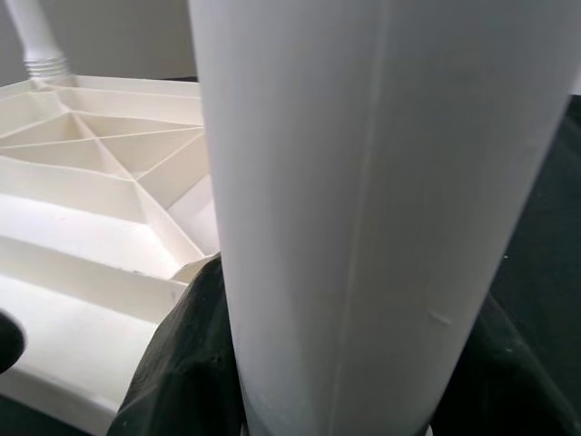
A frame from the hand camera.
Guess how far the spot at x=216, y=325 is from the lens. approximately 2.4 in
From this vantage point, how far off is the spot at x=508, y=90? approximately 1.6 in
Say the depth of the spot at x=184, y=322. approximately 2.4 in
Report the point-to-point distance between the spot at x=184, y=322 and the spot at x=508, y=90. approximately 2.3 in
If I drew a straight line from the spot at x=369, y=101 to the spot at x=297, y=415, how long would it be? approximately 1.9 in
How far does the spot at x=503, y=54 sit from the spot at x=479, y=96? approximately 0.2 in
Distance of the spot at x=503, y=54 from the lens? approximately 1.6 in
